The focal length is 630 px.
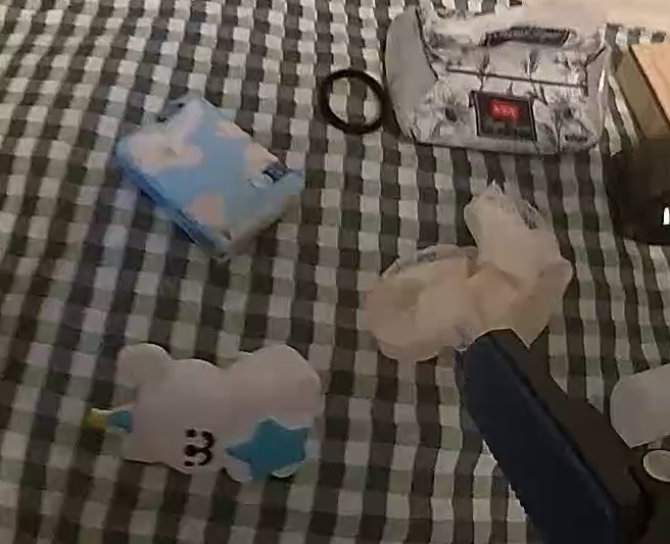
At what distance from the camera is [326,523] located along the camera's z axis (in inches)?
9.00

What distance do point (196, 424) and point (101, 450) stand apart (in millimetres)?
52

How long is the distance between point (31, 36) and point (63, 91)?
56 mm

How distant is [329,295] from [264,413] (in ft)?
0.26

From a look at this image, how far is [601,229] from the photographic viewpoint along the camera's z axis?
315 mm

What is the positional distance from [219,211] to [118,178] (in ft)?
0.18

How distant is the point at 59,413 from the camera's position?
0.23 meters

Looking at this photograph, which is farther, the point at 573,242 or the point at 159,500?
the point at 573,242

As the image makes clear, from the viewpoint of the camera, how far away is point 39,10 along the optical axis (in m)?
0.32

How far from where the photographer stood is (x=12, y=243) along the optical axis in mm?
253

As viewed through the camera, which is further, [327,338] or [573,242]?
[573,242]

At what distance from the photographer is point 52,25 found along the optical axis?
1.038 feet

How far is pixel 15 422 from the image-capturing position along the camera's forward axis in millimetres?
219

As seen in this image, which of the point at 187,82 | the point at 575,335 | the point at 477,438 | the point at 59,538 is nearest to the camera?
the point at 59,538

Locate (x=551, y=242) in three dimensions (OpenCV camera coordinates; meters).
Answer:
(0.096, -0.010, 0.268)

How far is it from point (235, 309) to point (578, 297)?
16.5 centimetres

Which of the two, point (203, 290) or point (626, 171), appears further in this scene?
point (626, 171)

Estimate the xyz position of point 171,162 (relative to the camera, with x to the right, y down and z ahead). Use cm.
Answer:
(-7.2, -4.7, 26.6)

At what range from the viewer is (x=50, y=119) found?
0.28 meters

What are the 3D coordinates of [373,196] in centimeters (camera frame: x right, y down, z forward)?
(1.8, -3.5, 29.9)

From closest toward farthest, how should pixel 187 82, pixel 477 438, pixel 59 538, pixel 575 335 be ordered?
pixel 59 538, pixel 477 438, pixel 575 335, pixel 187 82

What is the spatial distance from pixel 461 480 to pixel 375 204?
132 millimetres

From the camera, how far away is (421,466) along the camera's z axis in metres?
0.24
